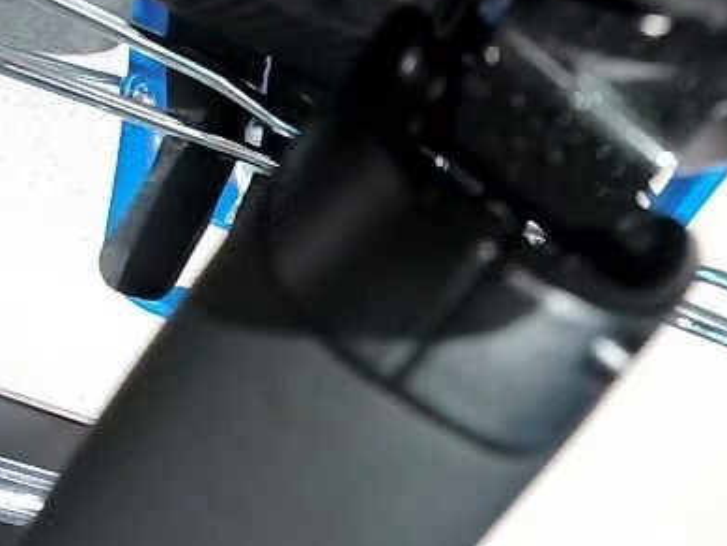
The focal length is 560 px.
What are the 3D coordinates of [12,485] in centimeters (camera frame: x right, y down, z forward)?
(-33.1, 20.2, 57.0)

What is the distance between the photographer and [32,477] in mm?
587

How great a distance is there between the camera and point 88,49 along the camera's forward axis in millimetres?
525

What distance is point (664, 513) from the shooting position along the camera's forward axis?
3.266 feet

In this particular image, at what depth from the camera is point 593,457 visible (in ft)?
2.906

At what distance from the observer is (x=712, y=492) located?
996 millimetres

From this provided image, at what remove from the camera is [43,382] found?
66.1cm

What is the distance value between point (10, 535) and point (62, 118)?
1.282 feet

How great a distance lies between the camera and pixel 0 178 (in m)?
0.558

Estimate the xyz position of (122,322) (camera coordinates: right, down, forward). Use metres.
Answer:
(-0.259, 0.054, 0.643)

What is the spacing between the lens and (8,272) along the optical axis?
23.57 inches

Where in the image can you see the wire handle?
[64, 4]
